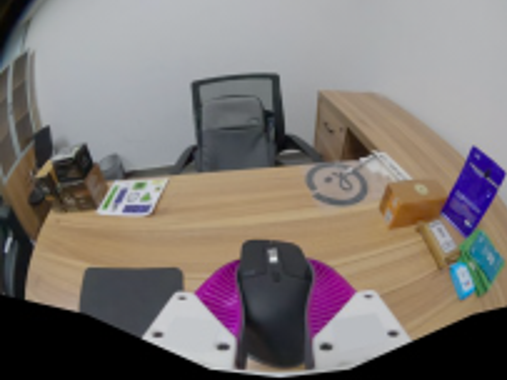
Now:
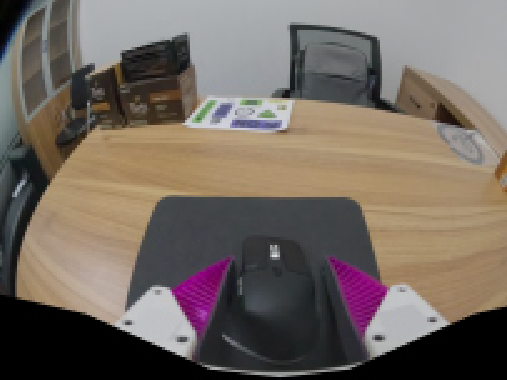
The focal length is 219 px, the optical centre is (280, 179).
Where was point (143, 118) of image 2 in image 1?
[75, 207]
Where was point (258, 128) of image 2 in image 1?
[137, 213]
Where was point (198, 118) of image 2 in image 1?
[105, 205]
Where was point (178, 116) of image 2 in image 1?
[92, 206]
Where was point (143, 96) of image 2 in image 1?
[70, 193]
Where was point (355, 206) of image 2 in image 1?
[180, 274]
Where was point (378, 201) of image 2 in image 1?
[198, 269]
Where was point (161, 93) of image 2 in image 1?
[78, 192]
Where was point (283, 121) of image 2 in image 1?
[151, 205]
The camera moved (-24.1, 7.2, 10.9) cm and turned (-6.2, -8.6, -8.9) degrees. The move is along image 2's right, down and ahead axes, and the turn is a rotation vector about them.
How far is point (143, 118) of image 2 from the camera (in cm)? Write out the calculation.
In image 1: (75, 207)
Lens distortion: too large to triangulate
Depth by eye ~ 37.8 cm
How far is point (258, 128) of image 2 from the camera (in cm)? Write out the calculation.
In image 1: (137, 213)
Lens distortion: too large to triangulate
Depth by eye ~ 38.1 cm
